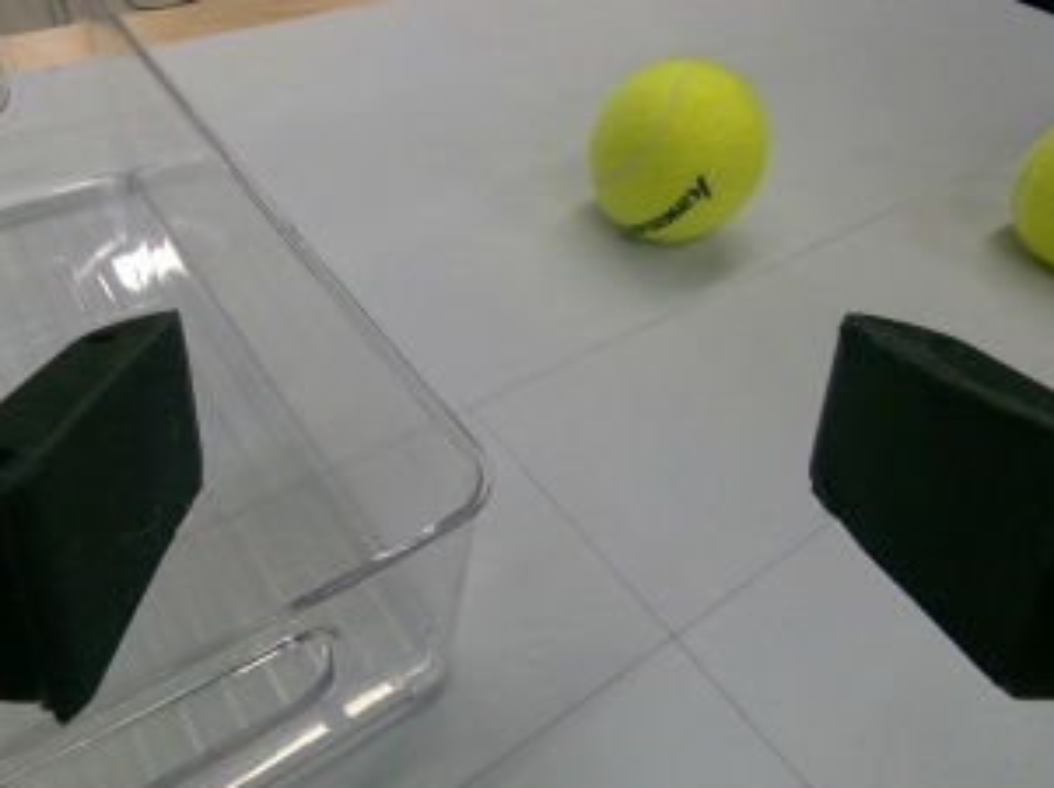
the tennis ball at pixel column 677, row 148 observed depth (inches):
10.5
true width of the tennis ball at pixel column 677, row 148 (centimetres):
6.3
